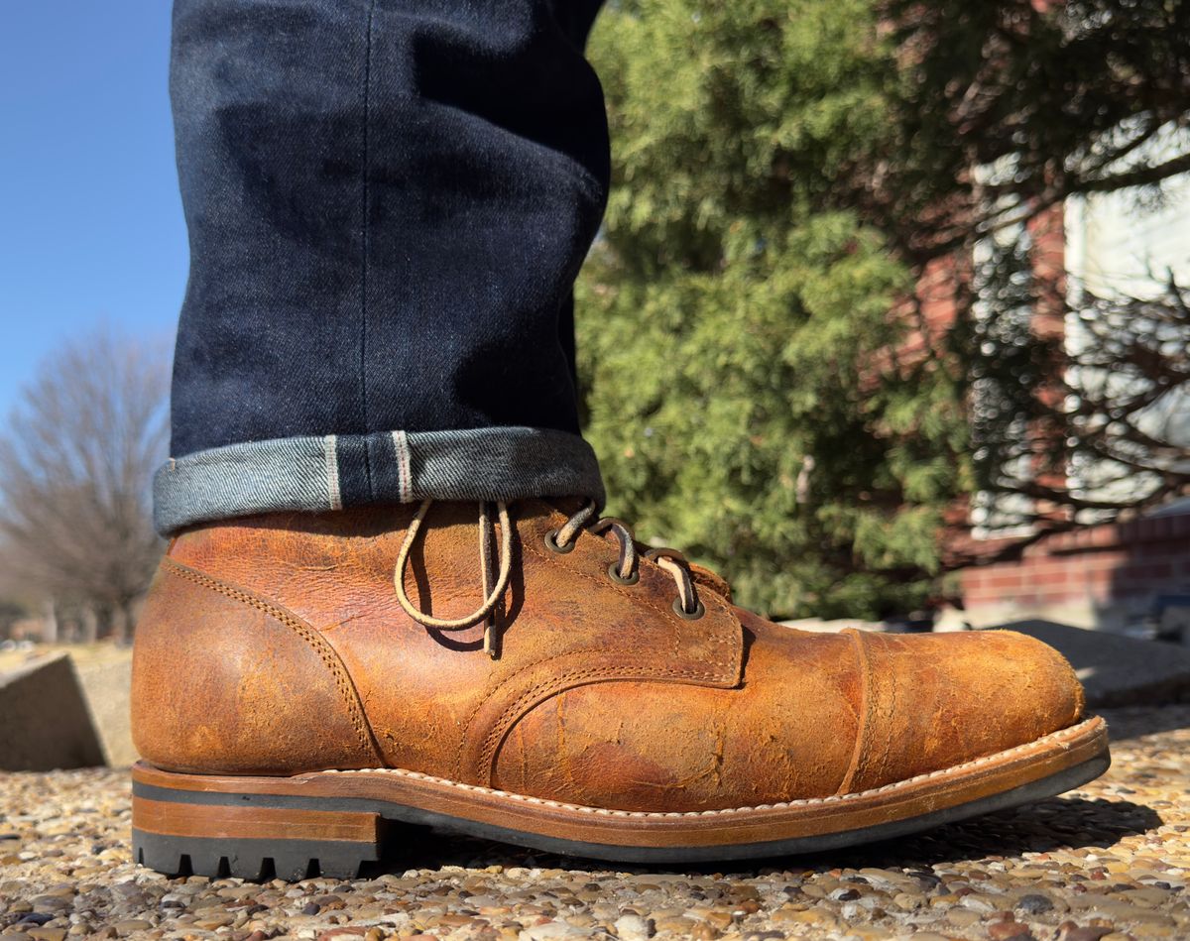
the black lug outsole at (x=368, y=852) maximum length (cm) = 30.3
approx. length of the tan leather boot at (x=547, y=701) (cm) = 30.5
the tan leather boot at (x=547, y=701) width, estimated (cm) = 10.5
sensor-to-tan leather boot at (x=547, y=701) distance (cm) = 49.0
